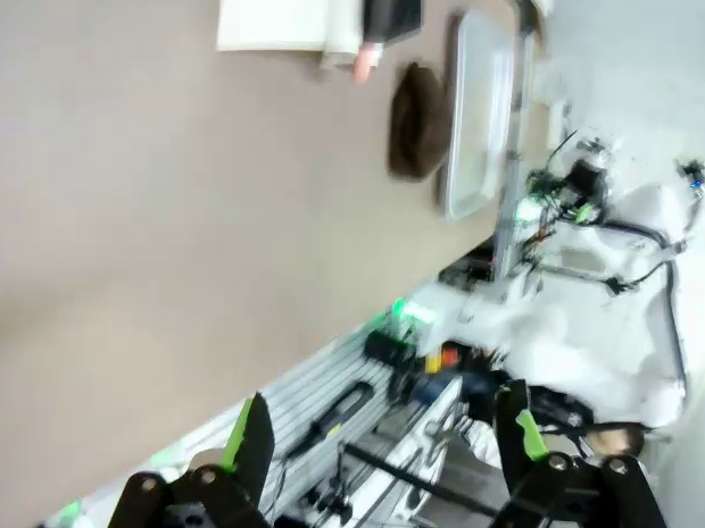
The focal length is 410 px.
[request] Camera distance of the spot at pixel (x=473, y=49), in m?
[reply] 0.673 m.
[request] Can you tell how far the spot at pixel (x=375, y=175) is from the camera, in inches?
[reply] 20.4 in.
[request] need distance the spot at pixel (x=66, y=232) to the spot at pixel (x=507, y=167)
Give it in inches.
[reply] 79.4 in.
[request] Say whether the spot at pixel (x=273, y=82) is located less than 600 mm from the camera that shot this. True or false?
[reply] True.
